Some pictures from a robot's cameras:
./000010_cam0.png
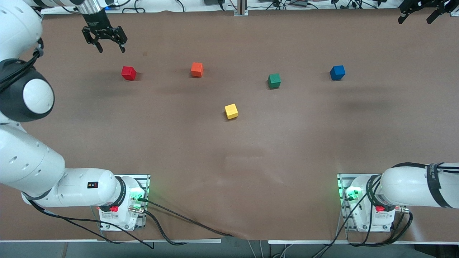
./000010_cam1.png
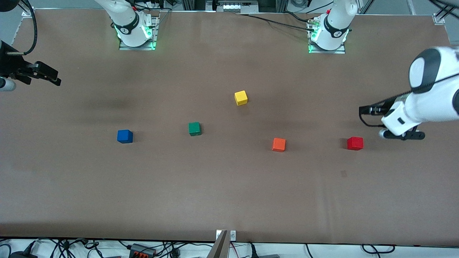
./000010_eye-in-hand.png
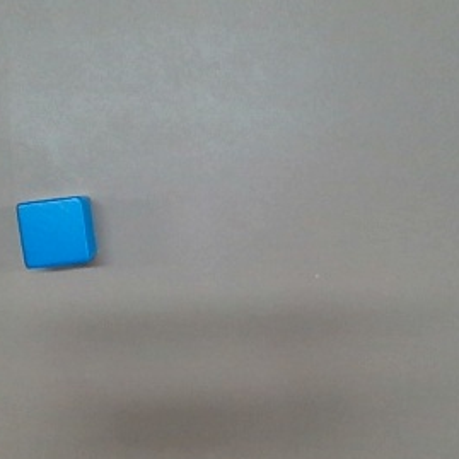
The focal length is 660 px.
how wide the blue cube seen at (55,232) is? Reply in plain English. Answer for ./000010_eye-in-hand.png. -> It measures about 5.8 centimeters.
